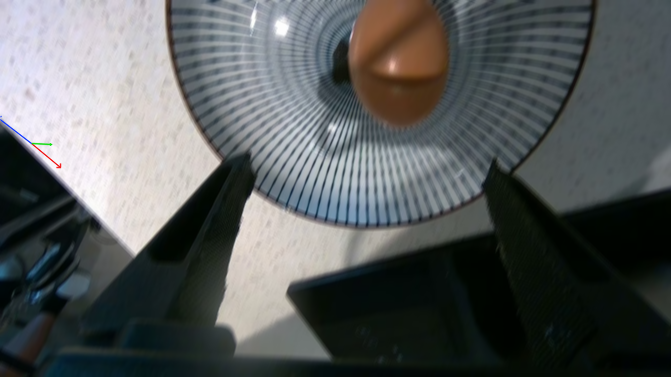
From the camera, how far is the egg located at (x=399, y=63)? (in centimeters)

13

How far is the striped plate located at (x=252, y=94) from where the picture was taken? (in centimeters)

18

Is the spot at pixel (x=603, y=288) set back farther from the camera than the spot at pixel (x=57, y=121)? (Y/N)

N

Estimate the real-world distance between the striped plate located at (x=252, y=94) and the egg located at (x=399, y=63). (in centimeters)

9

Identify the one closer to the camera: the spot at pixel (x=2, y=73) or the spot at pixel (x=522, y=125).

spot at pixel (x=522, y=125)

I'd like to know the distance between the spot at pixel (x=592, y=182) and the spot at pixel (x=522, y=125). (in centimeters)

8

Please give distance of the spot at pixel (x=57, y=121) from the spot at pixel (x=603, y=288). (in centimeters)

28

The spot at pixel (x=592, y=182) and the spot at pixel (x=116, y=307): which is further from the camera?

spot at pixel (x=592, y=182)

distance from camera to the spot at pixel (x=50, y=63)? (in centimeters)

19

